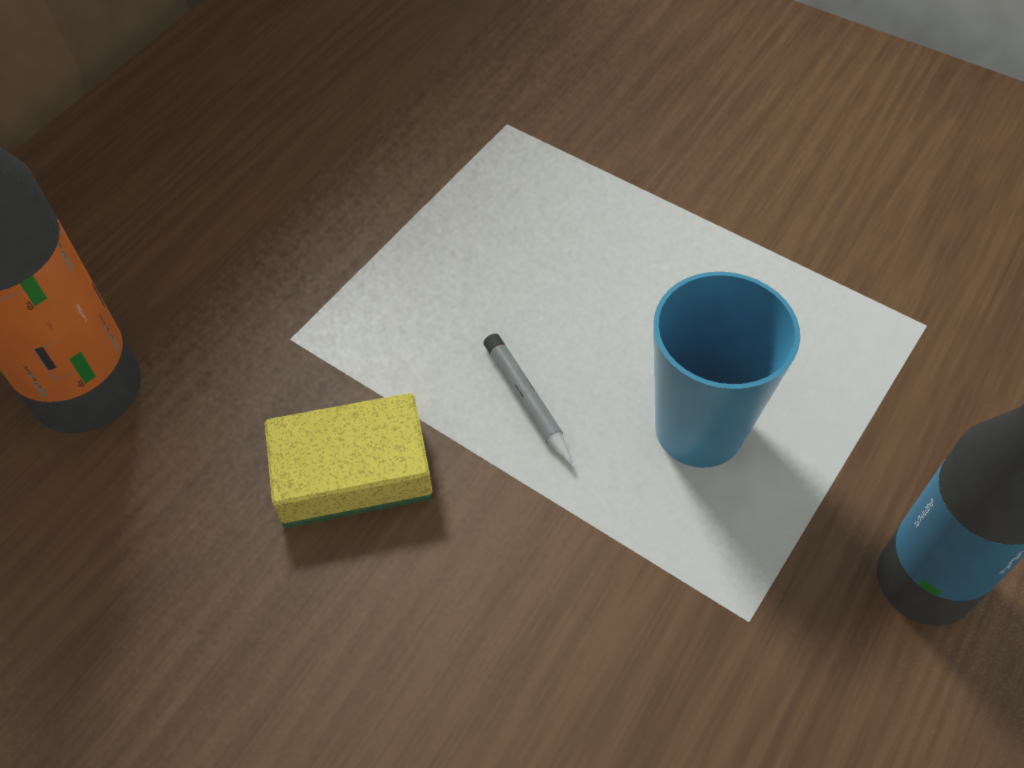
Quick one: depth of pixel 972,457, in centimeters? ~51 cm.
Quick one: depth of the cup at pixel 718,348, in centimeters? ~67 cm.
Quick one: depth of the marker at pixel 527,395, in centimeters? ~69 cm.
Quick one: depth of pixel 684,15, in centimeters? ~93 cm.
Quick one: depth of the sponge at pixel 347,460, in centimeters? ~64 cm.
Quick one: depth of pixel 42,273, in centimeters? ~58 cm.
